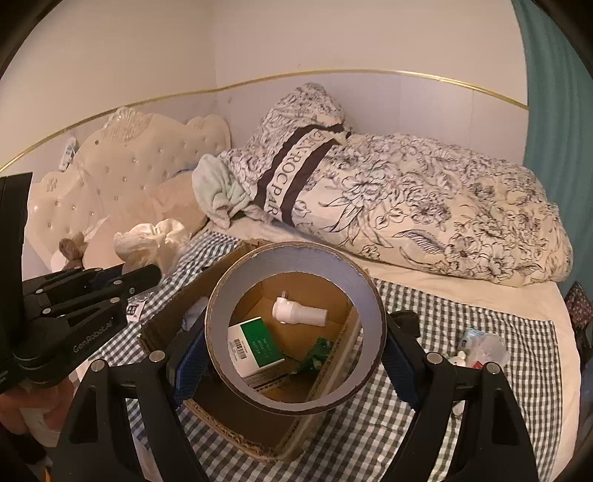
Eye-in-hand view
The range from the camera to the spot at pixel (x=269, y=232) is 72.7 cm.
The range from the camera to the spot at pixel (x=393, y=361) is 8.1 cm.
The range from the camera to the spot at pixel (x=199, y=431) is 24.0 cm.
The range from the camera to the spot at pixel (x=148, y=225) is 17.5 cm.
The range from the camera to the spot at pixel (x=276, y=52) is 105.8 cm.
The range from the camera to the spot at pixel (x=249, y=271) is 11.1 cm.
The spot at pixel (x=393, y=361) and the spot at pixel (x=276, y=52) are 163.9 cm apart.
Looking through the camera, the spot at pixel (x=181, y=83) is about 115.6 cm away.
